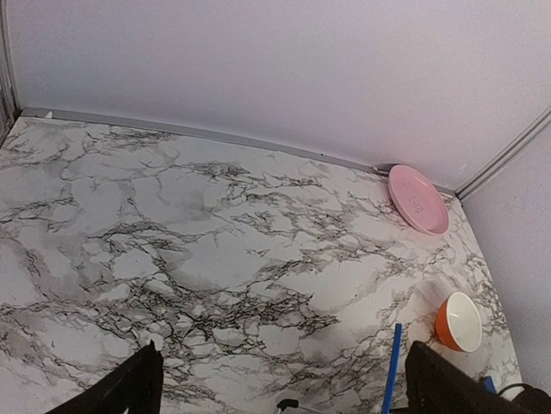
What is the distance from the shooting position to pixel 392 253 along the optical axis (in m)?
0.524

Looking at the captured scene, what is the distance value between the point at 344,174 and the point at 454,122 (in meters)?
0.304

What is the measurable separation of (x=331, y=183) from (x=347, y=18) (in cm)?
30.7

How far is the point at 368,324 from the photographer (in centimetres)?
41.4

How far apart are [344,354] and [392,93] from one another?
46.4cm

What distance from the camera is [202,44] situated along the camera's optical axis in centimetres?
37.7

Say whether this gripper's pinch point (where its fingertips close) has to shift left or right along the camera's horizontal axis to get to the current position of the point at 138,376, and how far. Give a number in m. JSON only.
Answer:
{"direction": "left", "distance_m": 0.046}

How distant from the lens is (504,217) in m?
0.688

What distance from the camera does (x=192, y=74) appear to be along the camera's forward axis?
0.419 metres

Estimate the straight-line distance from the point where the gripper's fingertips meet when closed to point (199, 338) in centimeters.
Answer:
25.7

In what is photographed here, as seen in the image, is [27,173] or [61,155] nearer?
[27,173]

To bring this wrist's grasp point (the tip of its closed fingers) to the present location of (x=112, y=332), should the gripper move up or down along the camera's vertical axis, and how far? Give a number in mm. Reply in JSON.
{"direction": "down", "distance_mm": 82}

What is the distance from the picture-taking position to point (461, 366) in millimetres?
438

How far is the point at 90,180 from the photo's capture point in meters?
0.357

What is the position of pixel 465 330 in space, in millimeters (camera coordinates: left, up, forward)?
(-353, -225, 448)

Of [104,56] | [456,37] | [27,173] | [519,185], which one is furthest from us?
[519,185]

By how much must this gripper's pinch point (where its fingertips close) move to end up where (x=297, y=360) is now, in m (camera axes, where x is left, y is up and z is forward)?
(-0.020, -0.137, 0.248)

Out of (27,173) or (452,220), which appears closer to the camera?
(27,173)

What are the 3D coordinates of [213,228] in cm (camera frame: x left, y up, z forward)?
(9.4, -2.3, 40.1)

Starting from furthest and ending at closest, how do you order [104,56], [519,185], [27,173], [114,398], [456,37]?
1. [519,185]
2. [456,37]
3. [104,56]
4. [27,173]
5. [114,398]

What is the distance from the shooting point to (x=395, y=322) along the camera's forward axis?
437 millimetres

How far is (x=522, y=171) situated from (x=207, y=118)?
33.71 inches

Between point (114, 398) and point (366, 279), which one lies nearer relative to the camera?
point (114, 398)

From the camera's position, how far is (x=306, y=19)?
36.6cm

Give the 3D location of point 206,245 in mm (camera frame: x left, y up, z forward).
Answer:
(101, -44, 383)

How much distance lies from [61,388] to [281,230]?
14.60 inches

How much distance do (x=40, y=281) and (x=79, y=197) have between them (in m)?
0.130
